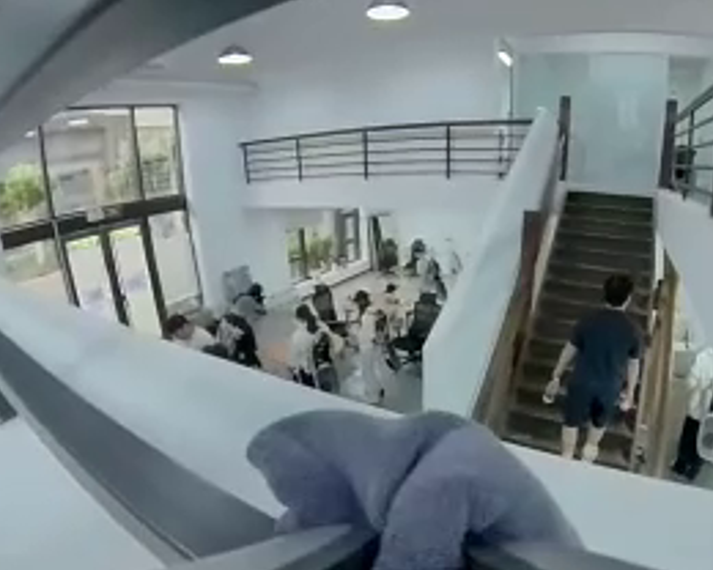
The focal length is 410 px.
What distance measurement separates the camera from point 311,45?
727.1cm

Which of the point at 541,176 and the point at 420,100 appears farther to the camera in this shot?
the point at 420,100

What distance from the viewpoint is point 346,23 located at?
21.717 ft

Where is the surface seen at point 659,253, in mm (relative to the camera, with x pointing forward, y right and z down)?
(4370, 3737, -470)

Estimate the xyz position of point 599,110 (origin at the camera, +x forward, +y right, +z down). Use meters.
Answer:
(6.350, 4.165, -3.171)

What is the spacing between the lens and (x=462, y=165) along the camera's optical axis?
21.388ft

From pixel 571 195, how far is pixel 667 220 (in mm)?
1791

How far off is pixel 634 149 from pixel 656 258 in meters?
2.911

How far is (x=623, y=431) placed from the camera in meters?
3.227

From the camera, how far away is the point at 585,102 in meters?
6.452

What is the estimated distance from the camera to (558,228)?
504.7 cm

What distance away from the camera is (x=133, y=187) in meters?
7.542

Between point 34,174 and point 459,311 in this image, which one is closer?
point 459,311

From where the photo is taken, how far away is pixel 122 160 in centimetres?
733.1

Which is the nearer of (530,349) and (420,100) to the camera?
(530,349)

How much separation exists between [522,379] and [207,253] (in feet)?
23.211

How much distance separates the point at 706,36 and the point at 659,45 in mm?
1480

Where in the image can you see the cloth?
(407, 472)
